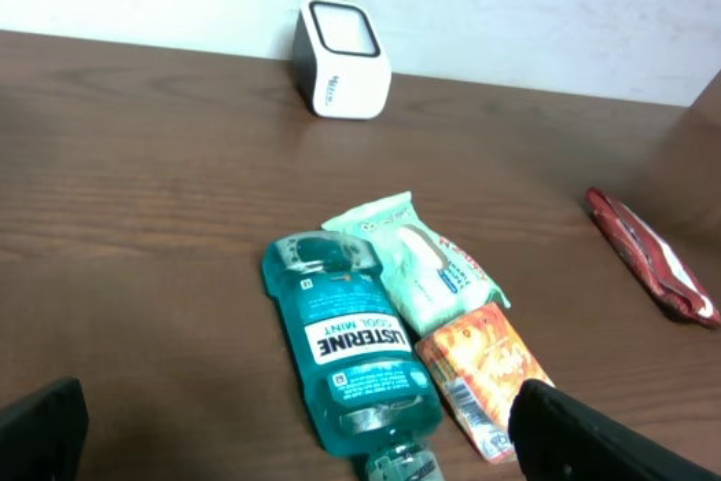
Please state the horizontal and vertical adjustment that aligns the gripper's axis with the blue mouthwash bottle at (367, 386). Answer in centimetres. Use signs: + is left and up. (-3.5, -8.1)
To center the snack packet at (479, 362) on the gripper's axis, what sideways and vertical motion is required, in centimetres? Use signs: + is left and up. (-9.9, -8.7)
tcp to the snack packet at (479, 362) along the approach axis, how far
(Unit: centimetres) 11.6
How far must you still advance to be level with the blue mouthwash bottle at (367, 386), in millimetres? 92
